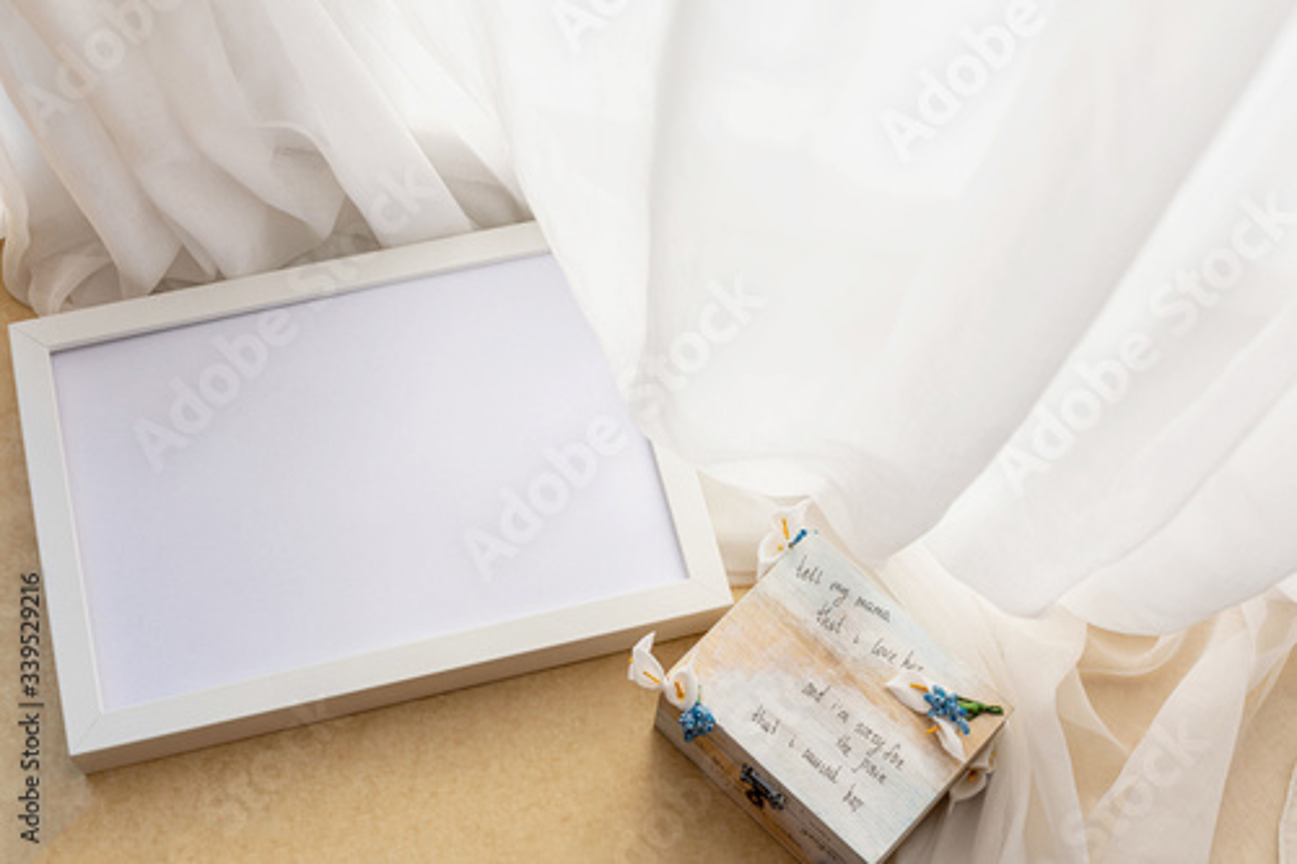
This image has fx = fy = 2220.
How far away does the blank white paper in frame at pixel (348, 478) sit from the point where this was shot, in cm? The blank white paper in frame at pixel (348, 478) appears at a camera distance of 108.1 cm.
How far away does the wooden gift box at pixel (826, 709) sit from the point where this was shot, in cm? The wooden gift box at pixel (826, 709) appears at a camera distance of 101.8 cm.
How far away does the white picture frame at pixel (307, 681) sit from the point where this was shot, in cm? The white picture frame at pixel (307, 681) appears at a camera distance of 104.0 cm.
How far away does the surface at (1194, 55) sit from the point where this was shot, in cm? The surface at (1194, 55) appears at a camera distance of 75.7 cm.
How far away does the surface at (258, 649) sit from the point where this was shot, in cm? The surface at (258, 649) appears at a camera distance of 104.5 cm.
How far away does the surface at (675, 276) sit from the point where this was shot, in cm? The surface at (675, 276) appears at a camera distance of 92.0 cm.
